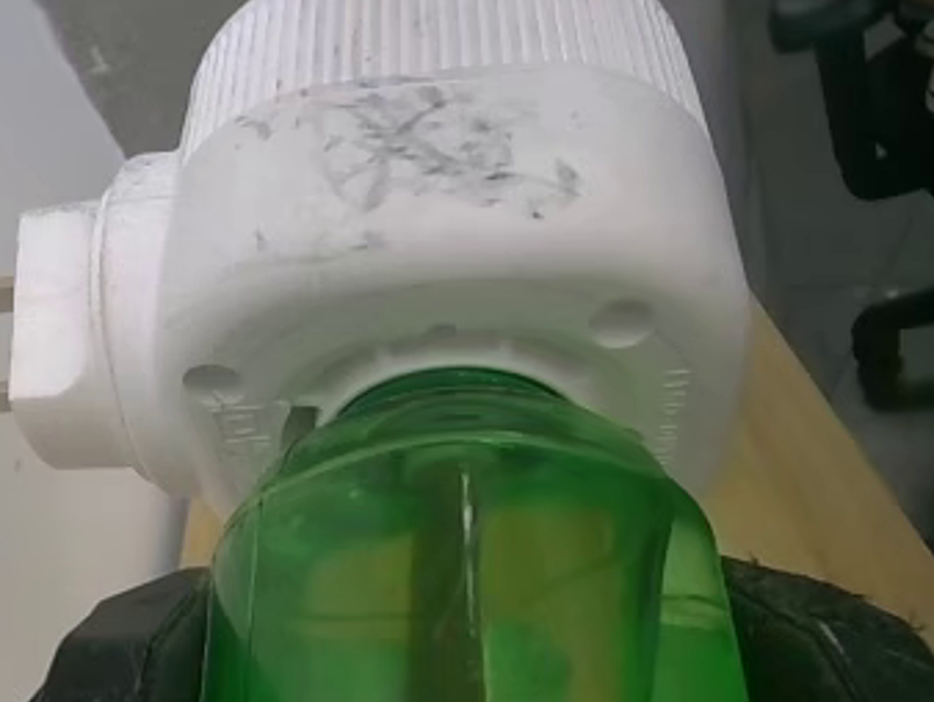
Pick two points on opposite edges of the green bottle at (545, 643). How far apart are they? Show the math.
Real size ~ 3.7 cm
Endpoints: (208, 643), (736, 643)
Size in the image = 736 - 208 = 528 px
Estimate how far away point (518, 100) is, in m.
0.090
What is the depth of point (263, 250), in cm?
8.6
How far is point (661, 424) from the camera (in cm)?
9.6
